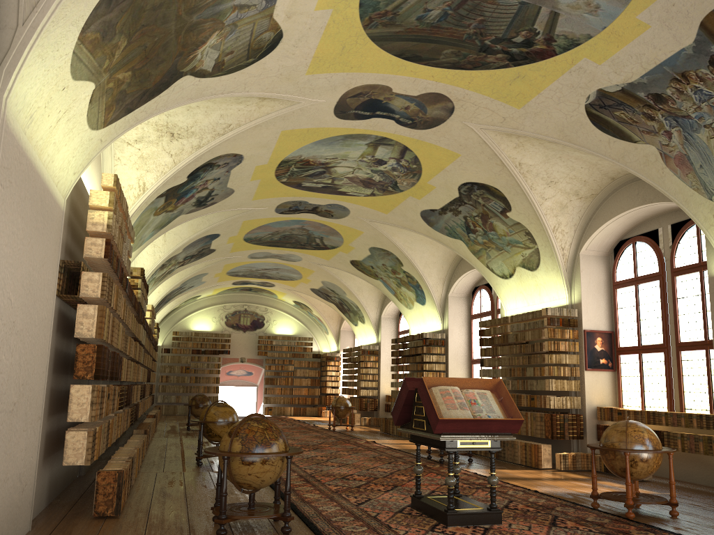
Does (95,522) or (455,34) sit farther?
(455,34)

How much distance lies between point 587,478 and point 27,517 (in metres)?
10.6

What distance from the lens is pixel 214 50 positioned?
8.73m

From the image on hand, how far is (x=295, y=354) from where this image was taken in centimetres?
3816

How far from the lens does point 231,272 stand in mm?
30764

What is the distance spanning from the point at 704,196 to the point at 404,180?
24.8 feet

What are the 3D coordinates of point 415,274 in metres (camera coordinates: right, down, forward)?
(2.16, -0.21, 22.93)

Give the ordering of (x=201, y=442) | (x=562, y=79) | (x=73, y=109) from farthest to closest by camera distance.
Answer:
1. (x=201, y=442)
2. (x=562, y=79)
3. (x=73, y=109)

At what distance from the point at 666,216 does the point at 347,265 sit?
14528 millimetres

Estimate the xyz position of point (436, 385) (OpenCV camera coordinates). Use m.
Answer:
(1.11, 1.47, 8.58)

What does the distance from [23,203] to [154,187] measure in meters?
6.68

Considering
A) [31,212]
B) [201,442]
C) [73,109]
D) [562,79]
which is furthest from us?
[201,442]

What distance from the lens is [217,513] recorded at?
7.64 meters

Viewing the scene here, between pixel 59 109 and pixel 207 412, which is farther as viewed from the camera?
pixel 207 412

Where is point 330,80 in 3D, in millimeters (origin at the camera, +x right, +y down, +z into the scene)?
(-478, -3648, 11299)

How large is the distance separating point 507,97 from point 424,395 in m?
6.29

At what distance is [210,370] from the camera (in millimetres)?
36612

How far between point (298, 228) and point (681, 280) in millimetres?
13087

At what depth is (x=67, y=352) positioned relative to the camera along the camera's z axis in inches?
388

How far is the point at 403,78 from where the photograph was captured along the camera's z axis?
11.5m

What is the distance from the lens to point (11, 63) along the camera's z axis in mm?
5304

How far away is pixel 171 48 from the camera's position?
7922 millimetres

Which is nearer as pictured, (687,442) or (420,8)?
(420,8)
